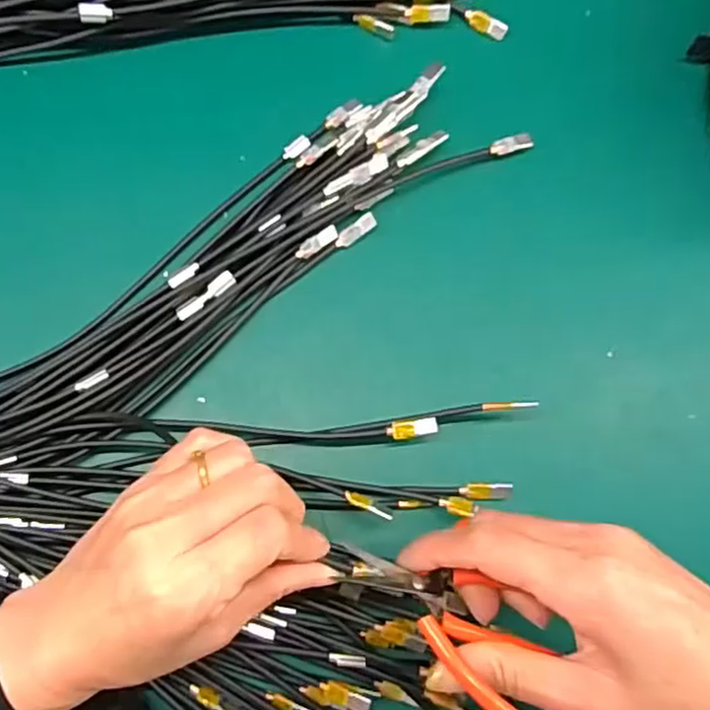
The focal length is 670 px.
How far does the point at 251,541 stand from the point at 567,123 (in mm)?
297

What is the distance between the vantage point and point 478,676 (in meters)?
0.244

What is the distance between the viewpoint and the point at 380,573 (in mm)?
262

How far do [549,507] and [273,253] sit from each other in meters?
0.189

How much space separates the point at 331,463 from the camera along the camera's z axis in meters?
0.346

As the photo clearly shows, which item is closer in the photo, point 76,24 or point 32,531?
point 32,531

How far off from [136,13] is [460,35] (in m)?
0.179

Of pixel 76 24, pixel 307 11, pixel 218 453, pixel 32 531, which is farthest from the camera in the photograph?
pixel 307 11

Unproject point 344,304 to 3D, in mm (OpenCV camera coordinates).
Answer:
(-9, -25, 360)

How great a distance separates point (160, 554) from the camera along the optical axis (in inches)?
8.38

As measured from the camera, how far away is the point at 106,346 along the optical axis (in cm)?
31.8

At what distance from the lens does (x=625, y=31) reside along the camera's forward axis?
1.382ft

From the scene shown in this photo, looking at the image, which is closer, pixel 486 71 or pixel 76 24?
pixel 76 24

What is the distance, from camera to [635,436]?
367 mm

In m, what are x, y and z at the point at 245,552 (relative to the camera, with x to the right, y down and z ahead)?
(-0.038, 0.068, 0.220)

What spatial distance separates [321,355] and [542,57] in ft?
0.694

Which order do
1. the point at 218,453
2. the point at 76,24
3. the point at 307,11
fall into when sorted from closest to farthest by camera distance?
the point at 218,453 → the point at 76,24 → the point at 307,11

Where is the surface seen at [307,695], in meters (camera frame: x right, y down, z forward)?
(-0.024, 0.160, 0.305)

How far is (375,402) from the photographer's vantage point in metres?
0.348

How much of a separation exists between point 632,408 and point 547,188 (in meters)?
0.125

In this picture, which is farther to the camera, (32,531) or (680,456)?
(680,456)

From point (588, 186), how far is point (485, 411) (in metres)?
0.143

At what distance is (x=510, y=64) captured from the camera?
1.334ft
